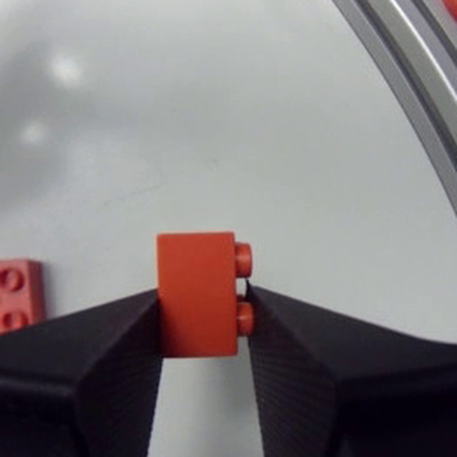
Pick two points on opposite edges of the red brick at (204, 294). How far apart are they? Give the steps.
Physical size ≈ 3.6 cm
Endpoints: (202, 231), (206, 356)
Apparent size = √((206 - 202)² + (356 - 231)²) = 125 px
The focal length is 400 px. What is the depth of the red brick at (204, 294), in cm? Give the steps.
Distance from the camera = focal length · physical size / apparent size = 400 · 3.6 / 125 = 11.5 cm
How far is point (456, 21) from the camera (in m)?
0.17
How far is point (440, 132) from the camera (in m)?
0.18
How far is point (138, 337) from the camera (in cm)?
8.3
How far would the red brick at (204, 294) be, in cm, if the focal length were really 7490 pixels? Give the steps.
Distance from the camera = focal length · physical size / apparent size = 7490 · 3.6 / 125 = 215.7 cm
